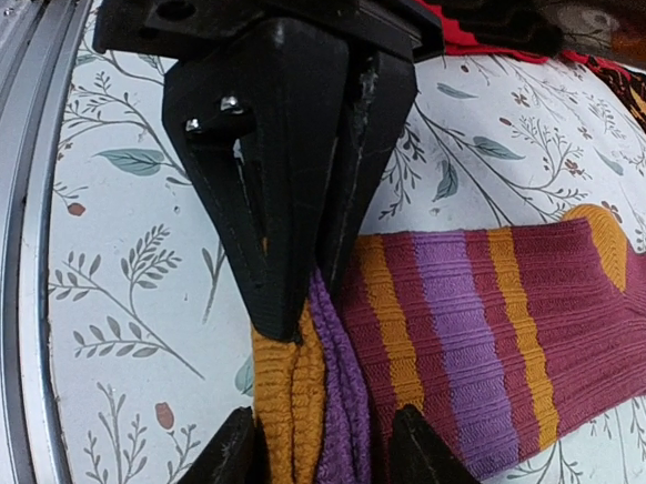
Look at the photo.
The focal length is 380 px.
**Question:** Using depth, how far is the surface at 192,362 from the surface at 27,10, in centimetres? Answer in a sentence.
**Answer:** The distance separating the surface at 192,362 and the surface at 27,10 is roughly 31.0 centimeters.

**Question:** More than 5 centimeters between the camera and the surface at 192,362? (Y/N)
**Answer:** Y.

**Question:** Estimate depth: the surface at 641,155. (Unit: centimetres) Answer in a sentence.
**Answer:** The surface at 641,155 has a depth from the camera of 21.5 centimeters.

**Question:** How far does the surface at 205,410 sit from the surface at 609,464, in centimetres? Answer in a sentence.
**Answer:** The distance separating the surface at 609,464 and the surface at 205,410 is roughly 15.9 centimeters.

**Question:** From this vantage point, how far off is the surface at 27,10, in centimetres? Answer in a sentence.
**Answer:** In camera coordinates, the surface at 27,10 has a depth of 19.8 centimeters.

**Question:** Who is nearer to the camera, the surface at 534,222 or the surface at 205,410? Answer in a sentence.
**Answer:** Out of the surface at 534,222 and the surface at 205,410, closest to the camera is the surface at 205,410.

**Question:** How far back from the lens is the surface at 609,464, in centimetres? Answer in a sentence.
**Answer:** The surface at 609,464 is at a depth of 10.6 centimeters.

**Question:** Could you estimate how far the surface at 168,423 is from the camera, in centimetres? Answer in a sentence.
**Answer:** Looking through the camera, the surface at 168,423 is about 9.9 centimeters away.

